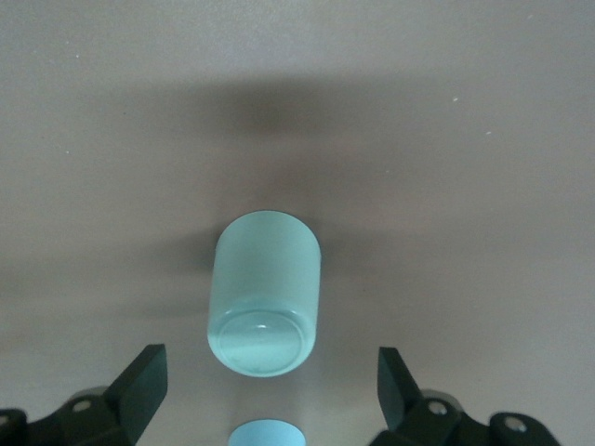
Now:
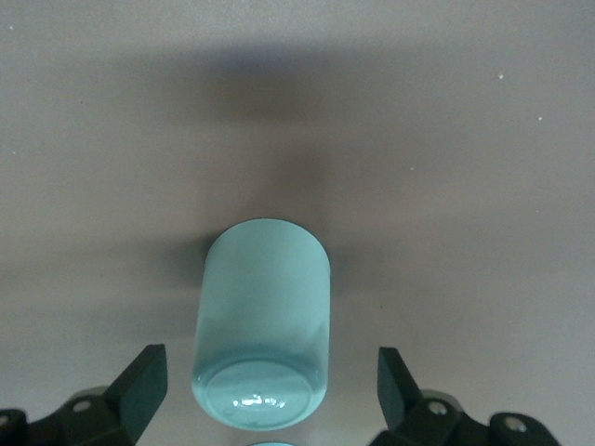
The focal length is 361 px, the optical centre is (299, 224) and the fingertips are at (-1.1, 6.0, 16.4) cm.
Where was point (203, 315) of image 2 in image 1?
[215, 286]
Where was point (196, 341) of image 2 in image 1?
[209, 307]
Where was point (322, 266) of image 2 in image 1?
[313, 249]
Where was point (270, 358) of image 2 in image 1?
[270, 309]
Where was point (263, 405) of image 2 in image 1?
[263, 353]
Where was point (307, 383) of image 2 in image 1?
[299, 330]
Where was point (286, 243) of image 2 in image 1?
[284, 230]
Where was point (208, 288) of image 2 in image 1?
[219, 266]
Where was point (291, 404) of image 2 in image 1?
[286, 352]
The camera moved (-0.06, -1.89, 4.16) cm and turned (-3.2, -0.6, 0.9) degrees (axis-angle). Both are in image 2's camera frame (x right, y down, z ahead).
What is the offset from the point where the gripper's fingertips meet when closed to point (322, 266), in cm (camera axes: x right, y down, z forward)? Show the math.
Same point in image 1: (313, 249)
Lens distortion: small
Without the rotation = (313, 249) rotated by (3.2, 0.6, -0.9) degrees = (317, 229)
Shift in y = 229 - 266 = -37 px
Pixels from centre = 229 - 224 = 5 px
Depth = (focal length * move down - pixels from centre * move ahead) / shift = (361 * (-1.89) - 5 * 4.16) / (-37) = (-682.29 - 20.8) / (-37) = -703.09 / (-37) = 19.0 cm
Right of the camera = (x - centre x) * depth / focal length = (322 - 299) * 19.0 / 361 = 1.2 cm
Down from the camera = (y - centre y) * depth / focal length = (266 - 224) * 19.0 / 361 = 2.2 cm
Offset = (right, down, depth) - fingertips = (1.2, 2.2, 19.0) - (-1.1, 6.0, 16.4) = (2.3, -3.8, 2.6) cm
Would the fingertips close on that exact spot? no
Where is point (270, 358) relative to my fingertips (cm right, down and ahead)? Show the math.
Same point in image 1: (270, 309)
Lens distortion: small
Without the rotation = (270, 309) rotated by (3.2, 0.6, -0.9) degrees = (275, 288)
Shift in y = 288 - 358 = -70 px
Pixels from centre = 288 - 224 = 64 px
Depth = (focal length * move down - pixels from centre * move ahead) / shift = (361 * (-1.89) - 64 * 4.16) / (-70) = (-682.29 - 266.24) / (-70) = -948.53 / (-70) = 13.6 cm
Right of the camera = (x - centre x) * depth / focal length = (270 - 299) * 13.6 / 361 = -1.1 cm
Down from the camera = (y - centre y) * depth / focal length = (358 - 224) * 13.6 / 361 = 5.0 cm
Offset = (right, down, depth) - fingertips = (-1.1, 5.0, 13.6) - (-1.1, 6.0, 16.4) = (0.0, -1.0, -2.8) cm
Would the fingertips close on that exact spot? maybe
